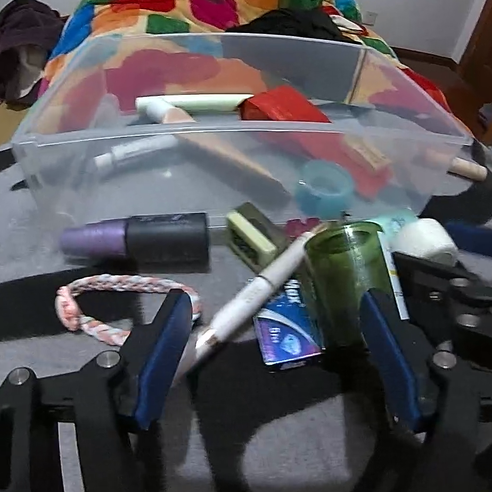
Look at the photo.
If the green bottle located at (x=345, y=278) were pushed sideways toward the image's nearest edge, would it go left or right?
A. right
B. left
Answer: A
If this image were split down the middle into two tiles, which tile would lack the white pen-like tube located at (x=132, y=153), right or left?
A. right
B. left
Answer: A
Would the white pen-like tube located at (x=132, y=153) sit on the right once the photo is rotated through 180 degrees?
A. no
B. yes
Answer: B
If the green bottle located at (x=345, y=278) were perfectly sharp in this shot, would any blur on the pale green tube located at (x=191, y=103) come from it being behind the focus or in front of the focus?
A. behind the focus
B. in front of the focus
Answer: A
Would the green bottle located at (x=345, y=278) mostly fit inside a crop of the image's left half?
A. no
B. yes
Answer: A
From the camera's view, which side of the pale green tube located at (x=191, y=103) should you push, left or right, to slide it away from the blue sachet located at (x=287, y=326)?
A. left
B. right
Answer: B
